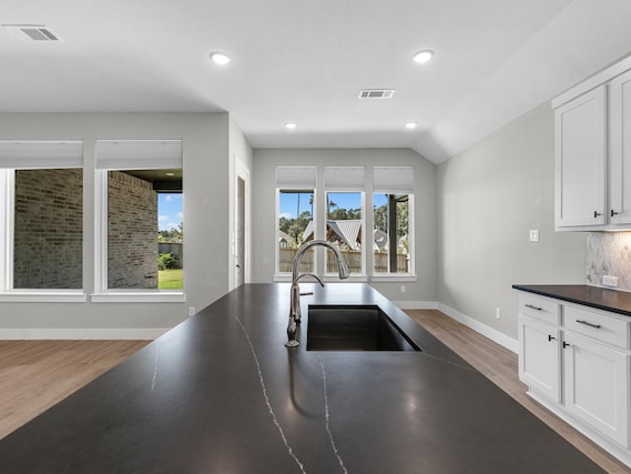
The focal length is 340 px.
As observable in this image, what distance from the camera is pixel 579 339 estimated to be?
2083mm

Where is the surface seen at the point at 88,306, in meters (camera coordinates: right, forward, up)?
(-2.74, 4.04, -0.84)

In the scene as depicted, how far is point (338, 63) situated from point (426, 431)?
296cm

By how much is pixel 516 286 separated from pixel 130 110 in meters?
4.31

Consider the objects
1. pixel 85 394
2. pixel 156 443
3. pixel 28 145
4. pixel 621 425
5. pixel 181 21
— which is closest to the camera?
pixel 156 443

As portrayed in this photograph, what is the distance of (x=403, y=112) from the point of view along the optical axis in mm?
4121

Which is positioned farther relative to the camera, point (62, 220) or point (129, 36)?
point (62, 220)

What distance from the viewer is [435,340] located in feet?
4.05

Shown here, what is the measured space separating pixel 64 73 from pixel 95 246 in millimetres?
1910

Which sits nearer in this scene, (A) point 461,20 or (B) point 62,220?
(A) point 461,20

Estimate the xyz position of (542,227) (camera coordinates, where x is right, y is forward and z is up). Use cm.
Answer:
(217, 333, 10)

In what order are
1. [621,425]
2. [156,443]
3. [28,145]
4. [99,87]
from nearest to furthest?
[156,443] → [621,425] → [99,87] → [28,145]

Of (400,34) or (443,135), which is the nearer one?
(400,34)

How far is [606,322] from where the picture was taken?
1.91 meters

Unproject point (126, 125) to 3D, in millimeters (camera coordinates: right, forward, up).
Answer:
(-2254, 4023, 1325)

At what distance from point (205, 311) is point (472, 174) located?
4.12m

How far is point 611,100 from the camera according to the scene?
6.98ft

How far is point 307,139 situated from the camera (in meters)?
5.15

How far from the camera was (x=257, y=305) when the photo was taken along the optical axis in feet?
5.96

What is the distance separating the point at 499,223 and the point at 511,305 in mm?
934

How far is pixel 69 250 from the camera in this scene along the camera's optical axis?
170 inches

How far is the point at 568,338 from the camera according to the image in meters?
2.16

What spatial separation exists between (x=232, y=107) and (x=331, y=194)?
7.91 feet
